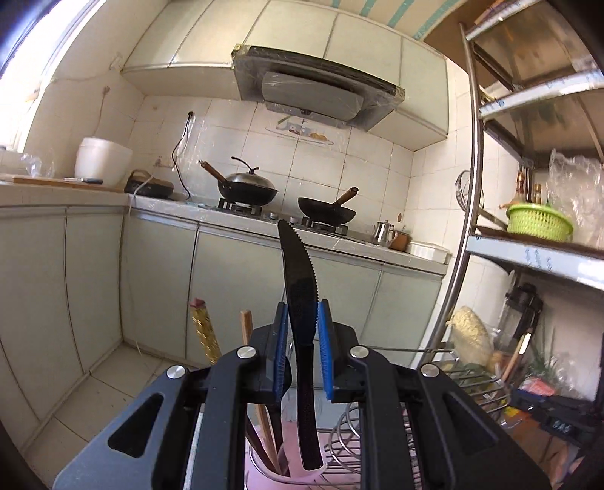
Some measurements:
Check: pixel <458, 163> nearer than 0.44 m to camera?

no

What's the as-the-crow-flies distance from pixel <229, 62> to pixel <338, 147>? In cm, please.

They're about 89 cm apart.

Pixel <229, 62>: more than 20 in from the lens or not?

yes

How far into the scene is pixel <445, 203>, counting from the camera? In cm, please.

Looks like 111 cm.

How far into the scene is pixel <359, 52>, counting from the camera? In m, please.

Looks like 0.96 m.

